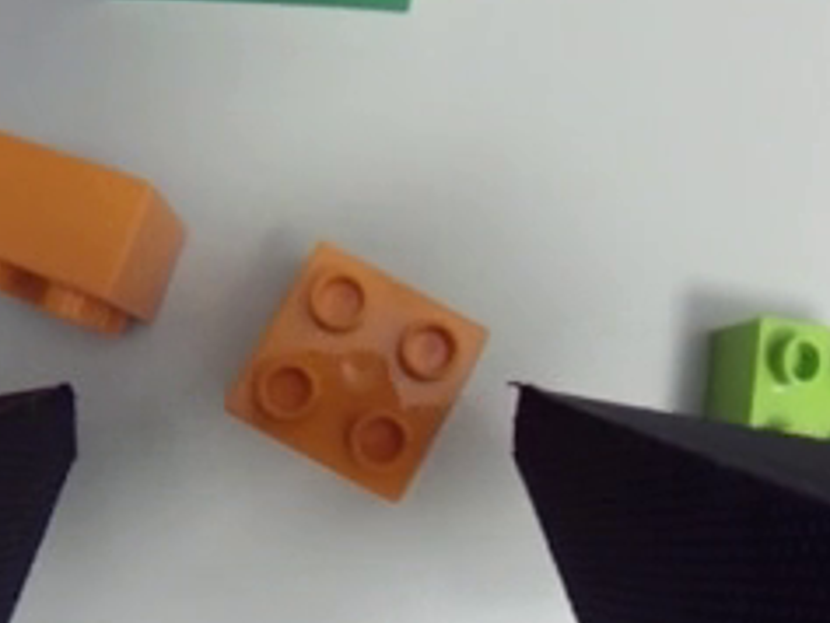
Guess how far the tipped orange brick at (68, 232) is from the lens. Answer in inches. Roughly 5 in
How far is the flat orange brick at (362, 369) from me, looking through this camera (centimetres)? Roughly 12 cm
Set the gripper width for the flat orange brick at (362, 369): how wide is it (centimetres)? Roughly 3 cm
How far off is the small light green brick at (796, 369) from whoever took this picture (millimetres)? Roughly 120 mm
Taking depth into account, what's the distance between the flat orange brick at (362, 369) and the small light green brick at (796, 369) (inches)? Roughly 3 in
